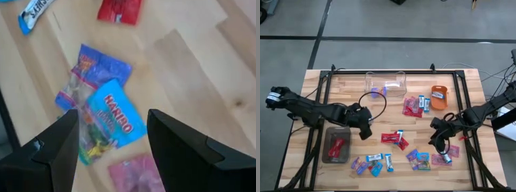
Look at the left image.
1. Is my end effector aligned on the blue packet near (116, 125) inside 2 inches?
No.
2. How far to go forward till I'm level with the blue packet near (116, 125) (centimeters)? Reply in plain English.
Moving straight along its axis, the tool tip reaches the level of the blue packet near (116, 125) after 12.1 centimeters.
